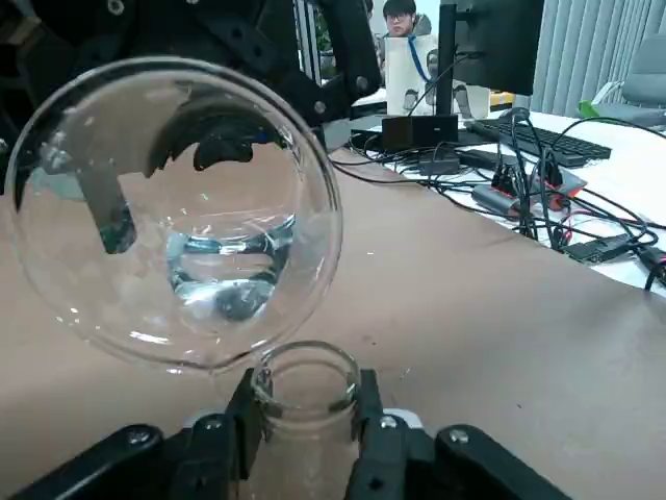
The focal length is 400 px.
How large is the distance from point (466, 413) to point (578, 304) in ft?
0.669

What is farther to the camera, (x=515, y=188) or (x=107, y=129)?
(x=515, y=188)

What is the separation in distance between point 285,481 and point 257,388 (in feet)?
0.136

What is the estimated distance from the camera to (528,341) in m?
0.390

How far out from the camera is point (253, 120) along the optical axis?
0.220m

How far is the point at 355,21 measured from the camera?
193mm

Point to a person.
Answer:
(398, 16)

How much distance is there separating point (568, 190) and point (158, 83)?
0.658 metres

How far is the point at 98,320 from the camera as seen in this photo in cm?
22.1

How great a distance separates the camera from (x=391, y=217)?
681mm

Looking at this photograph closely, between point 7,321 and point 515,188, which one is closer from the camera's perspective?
point 7,321

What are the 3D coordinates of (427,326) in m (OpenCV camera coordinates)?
(0.097, 0.078, 0.422)

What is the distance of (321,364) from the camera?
6.19 inches

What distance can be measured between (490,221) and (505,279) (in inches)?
6.90

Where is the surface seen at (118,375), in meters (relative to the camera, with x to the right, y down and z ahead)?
(-0.214, 0.123, 0.396)

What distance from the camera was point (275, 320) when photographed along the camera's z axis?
19.3cm

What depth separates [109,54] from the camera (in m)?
0.203

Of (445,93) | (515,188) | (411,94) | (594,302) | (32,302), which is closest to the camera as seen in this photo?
(594,302)

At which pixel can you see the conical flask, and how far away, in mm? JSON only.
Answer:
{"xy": [304, 389], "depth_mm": 157}
